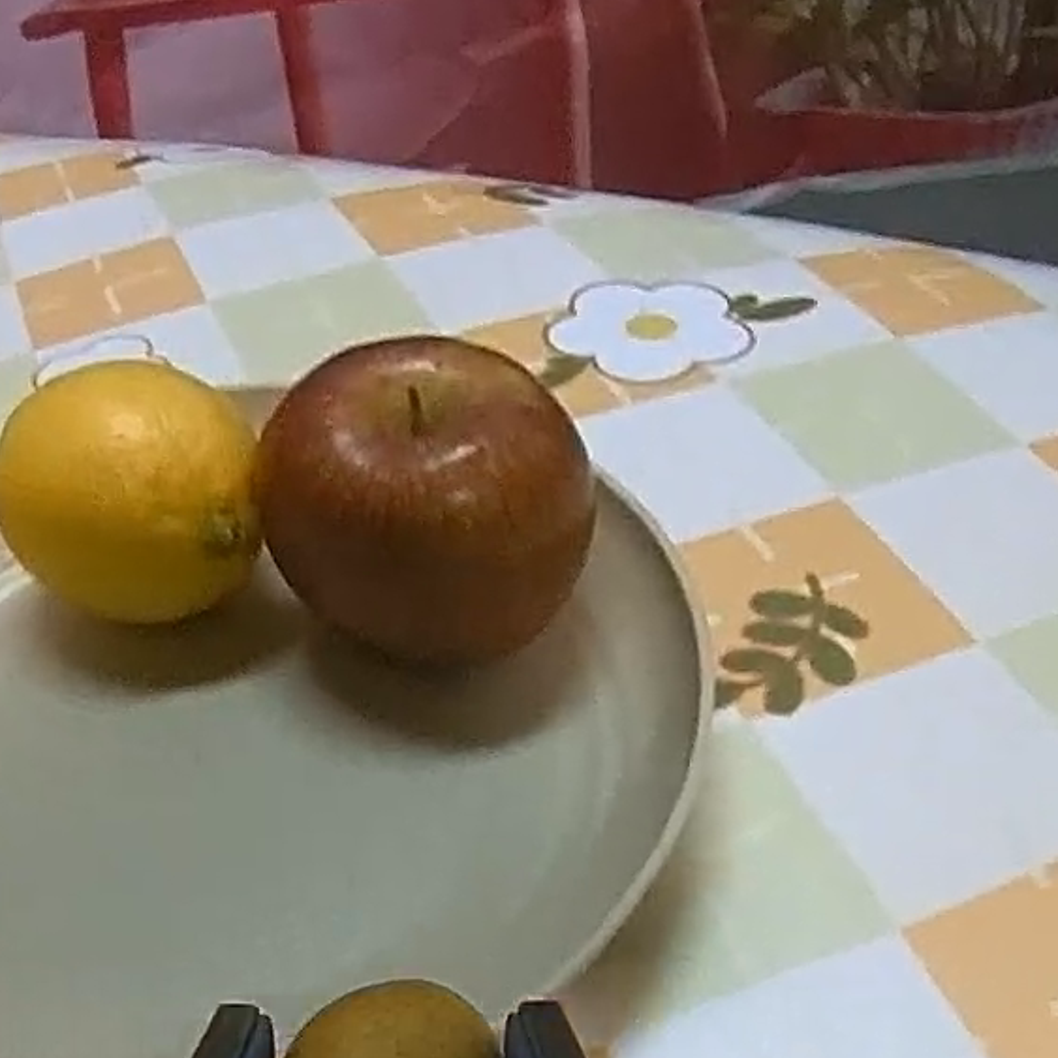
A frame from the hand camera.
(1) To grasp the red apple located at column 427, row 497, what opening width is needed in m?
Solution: 0.06 m
